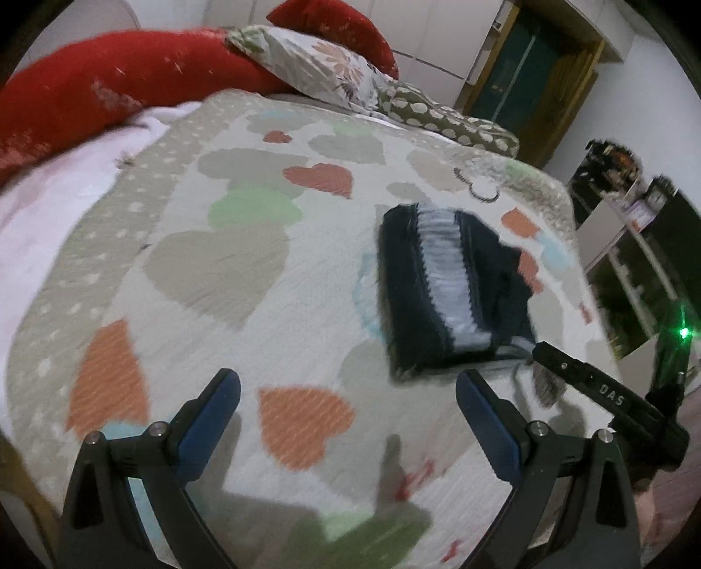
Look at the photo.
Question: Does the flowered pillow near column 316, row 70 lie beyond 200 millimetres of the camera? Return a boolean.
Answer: true

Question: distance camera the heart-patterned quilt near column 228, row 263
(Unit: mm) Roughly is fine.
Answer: 205 millimetres

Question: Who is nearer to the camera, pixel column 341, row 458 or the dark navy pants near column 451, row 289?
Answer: pixel column 341, row 458

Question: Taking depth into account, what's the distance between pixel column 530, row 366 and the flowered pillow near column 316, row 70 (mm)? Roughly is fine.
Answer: 683 millimetres

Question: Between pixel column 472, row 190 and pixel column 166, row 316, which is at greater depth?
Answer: pixel column 472, row 190

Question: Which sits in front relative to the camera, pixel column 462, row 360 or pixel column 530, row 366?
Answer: pixel column 462, row 360

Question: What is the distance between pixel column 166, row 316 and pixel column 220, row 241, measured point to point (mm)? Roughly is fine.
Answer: 84 millimetres

